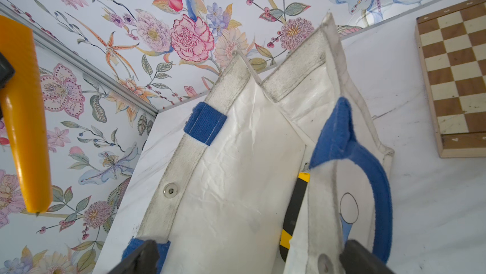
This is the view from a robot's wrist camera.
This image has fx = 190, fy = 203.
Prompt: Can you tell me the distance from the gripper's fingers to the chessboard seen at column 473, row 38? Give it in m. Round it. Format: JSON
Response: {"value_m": 0.42}

